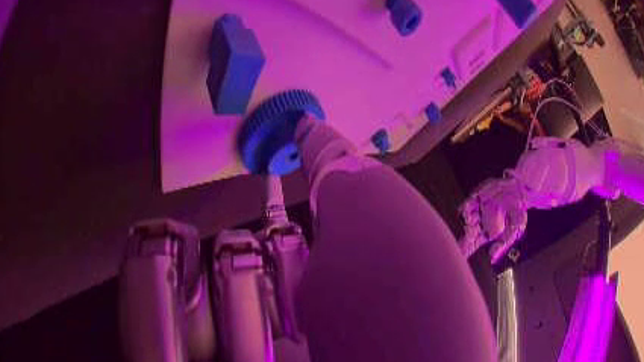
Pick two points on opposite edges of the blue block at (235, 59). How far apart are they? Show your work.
Physical size ≈ 3.1 cm
Opposite edges: (233, 114), (238, 18)
Size in the image = √((238 - 233)² + (114 - 18)²) = 96 px
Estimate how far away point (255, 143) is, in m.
0.124
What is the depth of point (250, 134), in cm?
11.3
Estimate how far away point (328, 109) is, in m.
0.153
